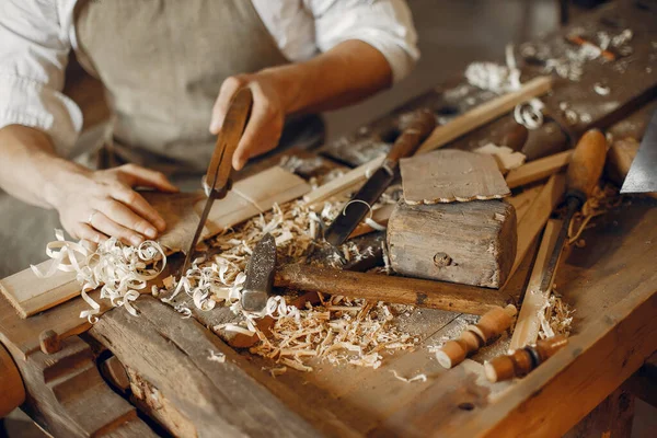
the carving tool at <222, 161> long side - 9.5 in.
grip width for the carving tool at <222, 161> - 1.0 in.
the wooden block at <453, 241> length estimate - 5.5 in.
the chisel at <577, 189> observed depth - 50.4 in.
the wooden block at <453, 241> depth estimate - 44.3 in.
the hammer major axis length - 11.2 in.
range to the hammer - 44.3 in.
